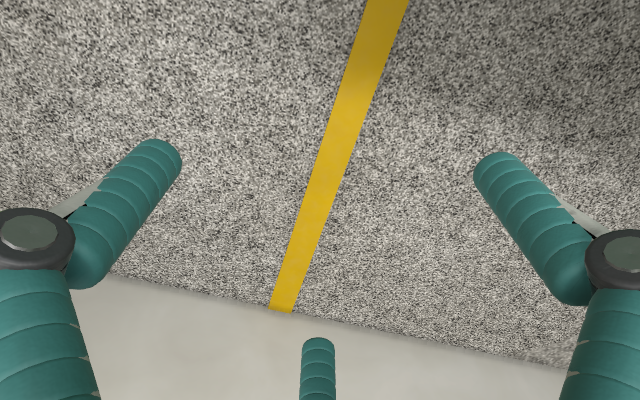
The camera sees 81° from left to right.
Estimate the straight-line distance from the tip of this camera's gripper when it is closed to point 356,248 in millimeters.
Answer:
1296

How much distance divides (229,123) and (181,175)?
0.850 ft

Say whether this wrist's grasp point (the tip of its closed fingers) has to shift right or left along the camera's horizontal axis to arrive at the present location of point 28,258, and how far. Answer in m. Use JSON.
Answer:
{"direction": "left", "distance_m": 0.049}

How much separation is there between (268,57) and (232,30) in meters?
0.114

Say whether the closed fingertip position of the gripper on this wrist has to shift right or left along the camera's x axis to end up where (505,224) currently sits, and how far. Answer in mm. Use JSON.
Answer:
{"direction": "right", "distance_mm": 45}

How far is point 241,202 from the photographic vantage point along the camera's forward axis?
1302mm

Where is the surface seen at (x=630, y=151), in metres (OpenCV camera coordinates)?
(0.970, -0.152, 1.176)

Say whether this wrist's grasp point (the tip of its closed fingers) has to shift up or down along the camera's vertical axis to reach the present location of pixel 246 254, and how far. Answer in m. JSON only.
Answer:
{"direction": "down", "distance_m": 0.194}

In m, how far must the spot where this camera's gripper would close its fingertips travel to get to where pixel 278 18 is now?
0.991

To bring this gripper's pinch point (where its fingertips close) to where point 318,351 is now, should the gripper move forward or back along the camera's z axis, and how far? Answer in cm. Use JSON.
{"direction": "forward", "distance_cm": 2.1}

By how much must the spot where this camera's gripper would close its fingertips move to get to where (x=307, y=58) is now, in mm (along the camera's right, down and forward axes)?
(-36, -404, 909)

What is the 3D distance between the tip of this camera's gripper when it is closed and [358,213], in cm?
119.9

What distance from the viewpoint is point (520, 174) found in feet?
0.318

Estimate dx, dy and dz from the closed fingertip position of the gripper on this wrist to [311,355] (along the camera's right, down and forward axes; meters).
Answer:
(-0.005, 0.049, 0.020)

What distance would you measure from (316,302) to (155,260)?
0.661 meters

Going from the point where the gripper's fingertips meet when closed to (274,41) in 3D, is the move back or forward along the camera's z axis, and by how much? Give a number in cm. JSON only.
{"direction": "forward", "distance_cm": 88.6}

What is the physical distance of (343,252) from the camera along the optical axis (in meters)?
1.419

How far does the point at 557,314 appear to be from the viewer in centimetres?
158.8

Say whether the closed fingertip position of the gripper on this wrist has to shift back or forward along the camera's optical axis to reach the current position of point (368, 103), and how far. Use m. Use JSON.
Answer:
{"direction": "forward", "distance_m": 0.965}

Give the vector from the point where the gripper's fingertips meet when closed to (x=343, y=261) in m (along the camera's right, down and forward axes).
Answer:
(0.089, 0.223, 1.314)
